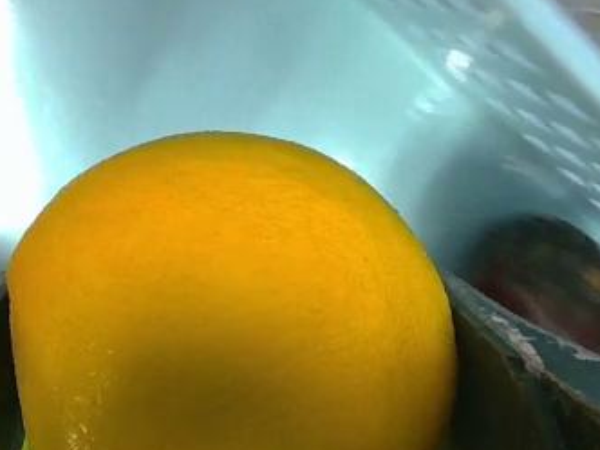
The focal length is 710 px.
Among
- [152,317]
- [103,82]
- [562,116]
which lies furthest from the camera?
[103,82]

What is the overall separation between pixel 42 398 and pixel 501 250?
0.433 ft

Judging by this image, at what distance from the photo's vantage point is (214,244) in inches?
3.77

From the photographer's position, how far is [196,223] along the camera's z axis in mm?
96

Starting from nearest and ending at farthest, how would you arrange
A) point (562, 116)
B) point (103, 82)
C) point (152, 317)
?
point (152, 317) < point (562, 116) < point (103, 82)

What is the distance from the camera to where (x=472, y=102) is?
0.200 m

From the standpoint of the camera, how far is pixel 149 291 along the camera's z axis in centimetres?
9.4

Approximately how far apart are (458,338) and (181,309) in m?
0.047

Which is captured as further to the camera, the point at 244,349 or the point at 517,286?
the point at 517,286

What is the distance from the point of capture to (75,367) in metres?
0.097

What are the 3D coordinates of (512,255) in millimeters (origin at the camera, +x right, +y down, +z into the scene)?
(55, 8, 192)

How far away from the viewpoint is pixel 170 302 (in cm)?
9.4

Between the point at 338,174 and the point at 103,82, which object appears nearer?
the point at 338,174

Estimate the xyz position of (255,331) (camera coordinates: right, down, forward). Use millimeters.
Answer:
(-6, 14, 95)

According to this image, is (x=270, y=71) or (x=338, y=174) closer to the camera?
(x=338, y=174)

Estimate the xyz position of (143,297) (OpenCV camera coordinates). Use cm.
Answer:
(-2.1, 1.0, 9.4)

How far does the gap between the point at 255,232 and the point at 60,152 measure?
0.366 feet

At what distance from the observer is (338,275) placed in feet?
0.325

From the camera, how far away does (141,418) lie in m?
0.096

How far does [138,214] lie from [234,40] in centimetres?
10.0

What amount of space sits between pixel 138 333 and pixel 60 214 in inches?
0.90

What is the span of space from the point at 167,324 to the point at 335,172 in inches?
1.39

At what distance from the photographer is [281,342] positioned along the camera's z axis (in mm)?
96
